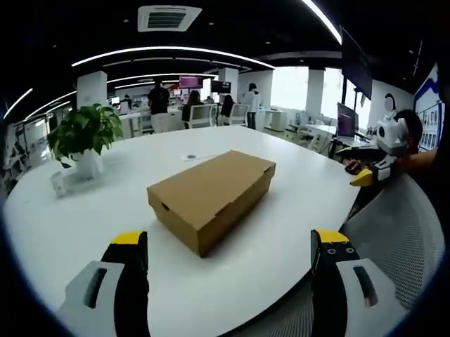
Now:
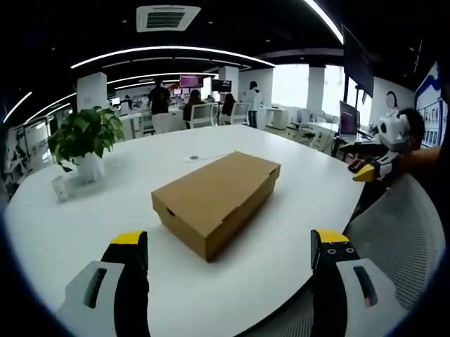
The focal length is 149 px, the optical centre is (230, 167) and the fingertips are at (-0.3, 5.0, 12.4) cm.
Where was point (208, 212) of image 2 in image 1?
[202, 207]
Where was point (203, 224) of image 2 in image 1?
[197, 218]
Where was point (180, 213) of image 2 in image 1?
[174, 208]
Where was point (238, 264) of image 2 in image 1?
[232, 260]
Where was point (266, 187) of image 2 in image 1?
[260, 185]
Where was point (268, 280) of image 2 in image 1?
[262, 277]
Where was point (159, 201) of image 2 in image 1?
[154, 196]
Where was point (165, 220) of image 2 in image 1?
[160, 214]
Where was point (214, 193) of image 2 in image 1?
[209, 189]
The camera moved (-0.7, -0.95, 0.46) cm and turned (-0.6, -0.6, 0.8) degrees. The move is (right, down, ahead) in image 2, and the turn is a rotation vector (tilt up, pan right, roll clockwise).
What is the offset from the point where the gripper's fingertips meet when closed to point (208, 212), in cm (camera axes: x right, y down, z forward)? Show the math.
In image 1: (202, 207)
Lens distortion: small
With the camera's turn undone = (202, 207) rotated by (0.6, 0.6, -0.8) degrees = (204, 206)
Parallax in y = 206 − 212 = -6 px, too small to triangulate
Estimated depth ≈ 23.2 cm
Right of the camera ≈ -3.4 cm
Down from the camera ≈ 7.3 cm
Offset = (right, down, depth) − fingertips = (-3.4, 7.3, 23.2) − (-0.3, 5.0, 12.4) = (-3.1, 2.3, 10.8) cm
Between the fingers? no
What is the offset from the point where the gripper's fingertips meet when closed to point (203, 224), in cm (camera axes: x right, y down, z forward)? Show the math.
In image 1: (197, 218)
Lens distortion: small
With the camera's turn undone = (197, 218) rotated by (0.6, 0.6, -0.8) degrees = (199, 217)
Parallax in y = 217 − 224 = -7 px, too small to triangulate
Estimated depth ≈ 20.7 cm
Right of the camera ≈ -3.9 cm
Down from the camera ≈ 8.5 cm
Offset = (right, down, depth) − fingertips = (-3.9, 8.5, 20.7) − (-0.3, 5.0, 12.4) = (-3.6, 3.5, 8.3) cm
Between the fingers? no
